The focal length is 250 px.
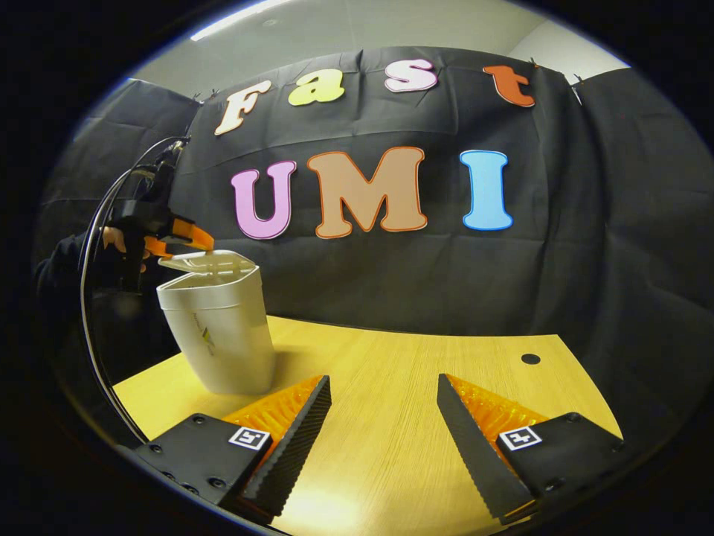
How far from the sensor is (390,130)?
654mm

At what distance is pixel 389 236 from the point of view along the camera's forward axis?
0.712 metres

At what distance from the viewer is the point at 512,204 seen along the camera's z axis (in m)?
0.583

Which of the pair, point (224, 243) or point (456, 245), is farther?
point (224, 243)

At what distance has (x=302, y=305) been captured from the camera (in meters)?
0.848

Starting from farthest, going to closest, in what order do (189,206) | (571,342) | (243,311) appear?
1. (189,206)
2. (571,342)
3. (243,311)

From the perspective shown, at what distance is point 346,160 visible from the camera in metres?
0.710

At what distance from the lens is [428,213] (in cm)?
66.7

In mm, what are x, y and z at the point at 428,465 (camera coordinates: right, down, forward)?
(89, 299, 213)

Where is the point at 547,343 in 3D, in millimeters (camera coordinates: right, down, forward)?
(515, 221, 487)

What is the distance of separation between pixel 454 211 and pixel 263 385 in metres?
0.684

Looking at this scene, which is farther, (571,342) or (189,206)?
(189,206)

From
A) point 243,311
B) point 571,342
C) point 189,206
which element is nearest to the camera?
point 243,311

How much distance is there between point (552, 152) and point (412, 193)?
1.659 feet

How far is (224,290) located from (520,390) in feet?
1.872

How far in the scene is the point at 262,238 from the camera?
850mm

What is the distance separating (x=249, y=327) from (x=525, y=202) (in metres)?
0.772

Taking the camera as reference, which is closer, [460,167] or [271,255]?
[460,167]

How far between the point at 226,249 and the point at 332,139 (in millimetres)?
617

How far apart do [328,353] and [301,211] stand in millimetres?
513

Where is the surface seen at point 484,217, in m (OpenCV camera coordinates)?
(0.356, -0.171, 0.617)

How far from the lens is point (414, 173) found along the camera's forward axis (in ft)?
2.155

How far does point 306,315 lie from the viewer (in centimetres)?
85.1
